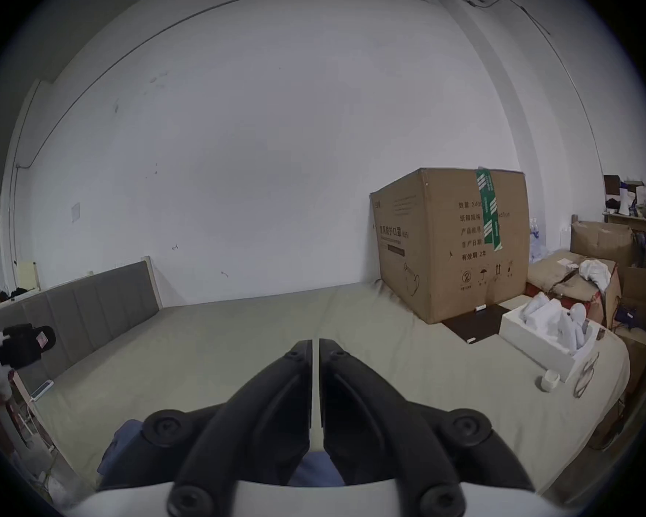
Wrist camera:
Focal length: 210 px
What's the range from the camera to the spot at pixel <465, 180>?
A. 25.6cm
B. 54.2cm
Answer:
B.
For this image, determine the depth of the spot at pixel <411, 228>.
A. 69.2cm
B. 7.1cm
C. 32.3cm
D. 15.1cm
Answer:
A.
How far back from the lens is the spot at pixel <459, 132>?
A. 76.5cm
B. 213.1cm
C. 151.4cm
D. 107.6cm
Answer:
D.
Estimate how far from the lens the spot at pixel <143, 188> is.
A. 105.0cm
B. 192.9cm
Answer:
A.
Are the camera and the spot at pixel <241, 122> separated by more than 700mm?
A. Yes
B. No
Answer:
A.
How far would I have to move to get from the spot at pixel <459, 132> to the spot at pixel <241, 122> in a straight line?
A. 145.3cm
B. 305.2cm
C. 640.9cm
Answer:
A.
